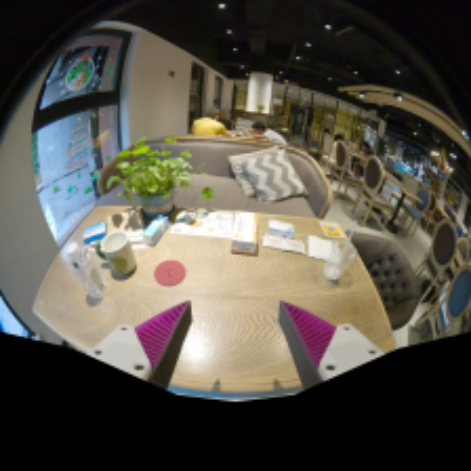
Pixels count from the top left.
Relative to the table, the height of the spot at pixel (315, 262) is 0 in.
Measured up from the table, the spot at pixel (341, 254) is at 4 in.
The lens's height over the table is 15 in.
